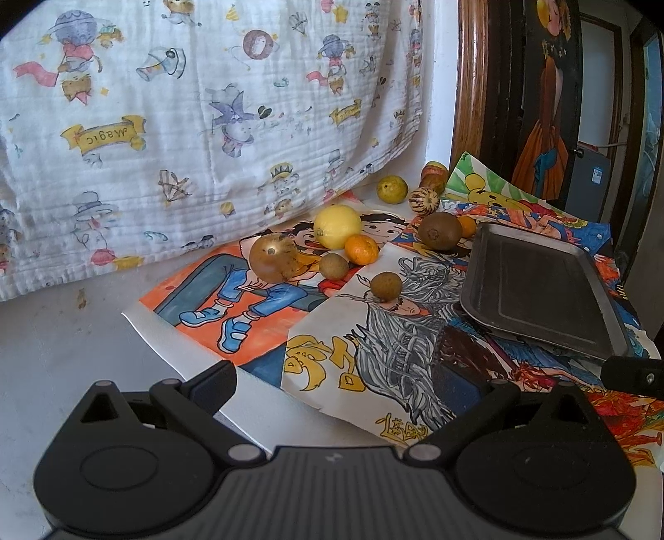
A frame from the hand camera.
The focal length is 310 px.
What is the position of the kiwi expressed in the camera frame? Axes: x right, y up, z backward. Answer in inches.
5.2, 2.8, -14.5

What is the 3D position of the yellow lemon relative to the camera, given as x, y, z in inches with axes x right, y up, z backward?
0.1, 2.7, -13.7

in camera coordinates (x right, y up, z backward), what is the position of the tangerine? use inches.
1.2, 1.6, -13.3

